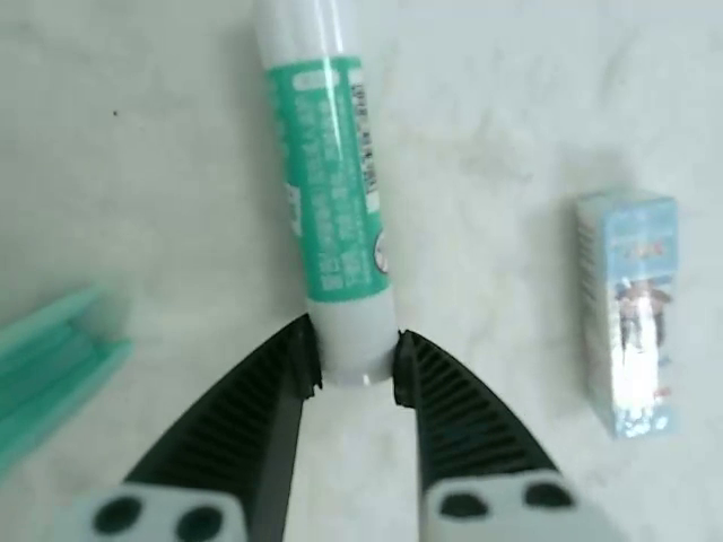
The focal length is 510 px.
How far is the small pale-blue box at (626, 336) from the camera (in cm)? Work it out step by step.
Physical span ~ 5.9 cm
Opposite edges: (626, 193), (626, 437)
Span in the image = 437 - 193 = 244 px
Distance = focal length * physical span / span in the image = 510 * 5.9 / 244 = 12.3 cm
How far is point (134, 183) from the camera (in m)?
0.116
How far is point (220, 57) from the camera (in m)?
0.108
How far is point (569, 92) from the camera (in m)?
0.111
